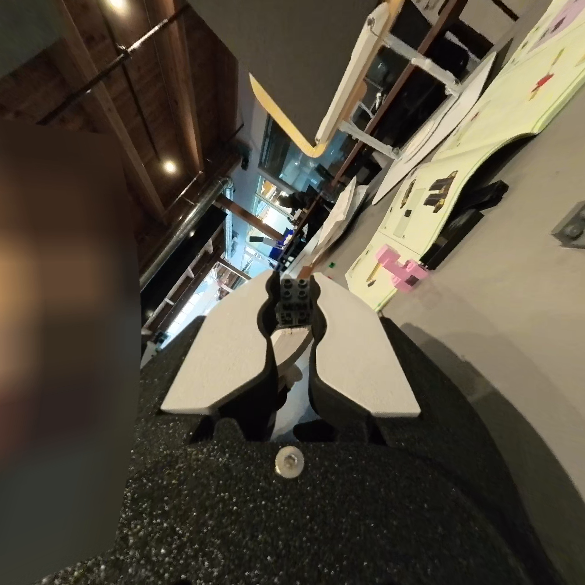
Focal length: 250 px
### From where this photo was taken, how far away is point (476, 241), in millimeters?
164 mm

### Estimate the camera's range to point (159, 39). Measure in millimeters.
2896 mm

### point (570, 427) further than 60 mm from cam
yes

### From where this photo was taken, how far away is point (496, 27), in millimeters?
2499 mm

### Based on this photo, what's the distance between point (159, 39) and point (263, 428), in millimeters?
4388 mm

### How far apart, point to point, are point (208, 79) and point (476, 241), in millimeters?
5332 mm

### Need the closer of point (208, 79) and point (540, 200) to the camera.
point (540, 200)

